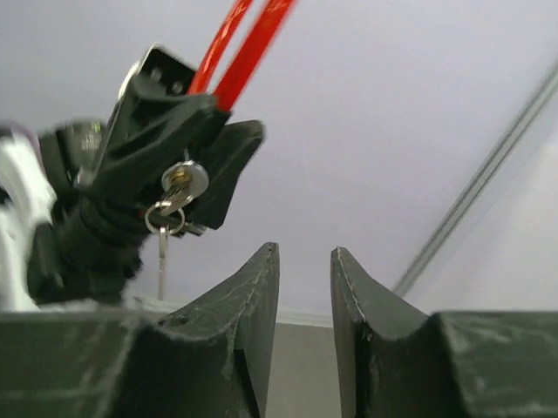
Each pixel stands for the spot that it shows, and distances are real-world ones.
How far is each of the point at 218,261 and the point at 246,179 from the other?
7.94 inches

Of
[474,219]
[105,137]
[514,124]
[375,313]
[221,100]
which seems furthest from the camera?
[474,219]

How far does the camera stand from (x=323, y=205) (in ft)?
2.608

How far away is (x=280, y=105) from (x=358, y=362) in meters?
0.623

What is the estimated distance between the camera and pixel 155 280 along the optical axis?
0.802m

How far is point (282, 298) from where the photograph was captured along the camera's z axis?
3.009ft

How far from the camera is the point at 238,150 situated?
19.4 cm

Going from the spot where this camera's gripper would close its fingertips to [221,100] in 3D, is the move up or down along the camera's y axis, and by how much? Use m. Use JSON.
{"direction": "up", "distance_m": 0.074}

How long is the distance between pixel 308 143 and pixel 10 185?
0.453m

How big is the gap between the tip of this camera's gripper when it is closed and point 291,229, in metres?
0.663

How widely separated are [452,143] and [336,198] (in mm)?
279

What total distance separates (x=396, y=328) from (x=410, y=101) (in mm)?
715

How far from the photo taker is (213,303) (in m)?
0.089

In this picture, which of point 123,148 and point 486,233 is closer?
point 123,148

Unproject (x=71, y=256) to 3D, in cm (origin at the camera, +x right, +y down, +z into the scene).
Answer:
(-16.1, 3.7, 30.7)

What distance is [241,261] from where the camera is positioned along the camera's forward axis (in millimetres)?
828

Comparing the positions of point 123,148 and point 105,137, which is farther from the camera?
point 105,137

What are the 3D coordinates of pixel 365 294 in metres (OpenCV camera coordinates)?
(0.021, 0.021, 0.091)

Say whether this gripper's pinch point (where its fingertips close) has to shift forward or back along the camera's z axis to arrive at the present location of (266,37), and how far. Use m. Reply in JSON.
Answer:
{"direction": "forward", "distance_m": 0.041}

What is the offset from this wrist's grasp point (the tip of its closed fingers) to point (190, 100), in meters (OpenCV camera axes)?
(-0.054, -0.072, 0.045)

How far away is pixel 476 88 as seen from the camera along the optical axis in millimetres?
720

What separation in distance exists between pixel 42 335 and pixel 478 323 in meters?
0.039

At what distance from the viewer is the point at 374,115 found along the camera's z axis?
0.706m

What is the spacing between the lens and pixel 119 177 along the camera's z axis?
20.5cm

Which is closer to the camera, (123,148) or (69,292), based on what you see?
(123,148)

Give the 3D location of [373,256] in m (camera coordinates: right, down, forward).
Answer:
(0.235, 0.117, 0.913)

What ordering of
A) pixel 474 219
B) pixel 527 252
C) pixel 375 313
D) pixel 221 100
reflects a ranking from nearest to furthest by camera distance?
pixel 375 313
pixel 221 100
pixel 527 252
pixel 474 219
